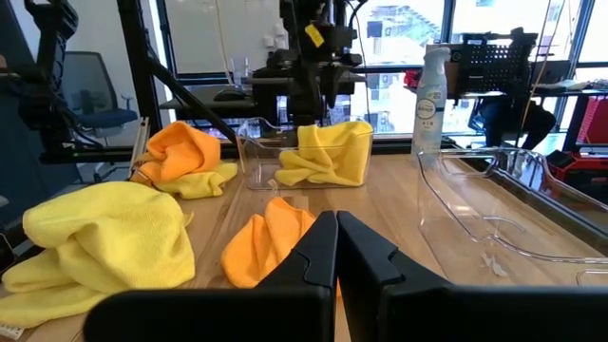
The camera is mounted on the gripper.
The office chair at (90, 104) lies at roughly 301 cm from the camera.
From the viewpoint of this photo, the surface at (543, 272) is 35 cm away.
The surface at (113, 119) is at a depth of 293 cm.
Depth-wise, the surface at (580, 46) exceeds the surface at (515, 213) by 204 cm.
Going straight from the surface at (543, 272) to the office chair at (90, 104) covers 368 cm.
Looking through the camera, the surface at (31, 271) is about 33 cm away.
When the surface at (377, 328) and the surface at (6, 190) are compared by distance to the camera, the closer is the surface at (377, 328).
